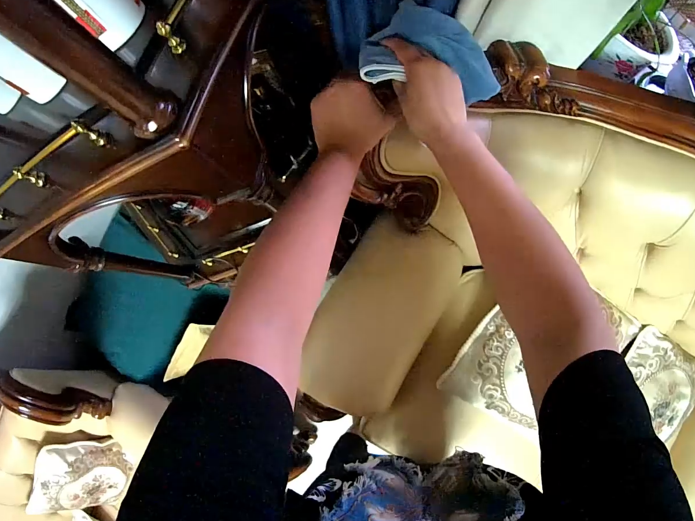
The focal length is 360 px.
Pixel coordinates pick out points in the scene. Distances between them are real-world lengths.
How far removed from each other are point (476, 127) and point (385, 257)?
1.086 feet

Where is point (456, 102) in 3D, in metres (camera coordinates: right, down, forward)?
(0.122, -0.175, 0.356)

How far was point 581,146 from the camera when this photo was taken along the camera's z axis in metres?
0.523

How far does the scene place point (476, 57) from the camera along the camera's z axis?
385 millimetres

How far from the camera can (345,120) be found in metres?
0.408

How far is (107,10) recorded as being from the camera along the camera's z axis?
0.205m

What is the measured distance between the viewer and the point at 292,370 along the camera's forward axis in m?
0.293

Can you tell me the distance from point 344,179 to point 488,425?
0.713 meters

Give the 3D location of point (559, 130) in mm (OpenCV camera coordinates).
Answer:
(373, -225, 513)

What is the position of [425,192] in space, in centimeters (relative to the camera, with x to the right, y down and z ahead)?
(14.5, -12.6, 64.3)

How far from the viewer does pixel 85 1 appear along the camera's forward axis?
0.598 feet

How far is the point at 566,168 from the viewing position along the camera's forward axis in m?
0.543

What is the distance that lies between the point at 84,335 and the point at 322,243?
102.3cm

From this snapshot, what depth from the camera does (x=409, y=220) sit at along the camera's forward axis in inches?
28.78

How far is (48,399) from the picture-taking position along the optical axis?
2.047 ft
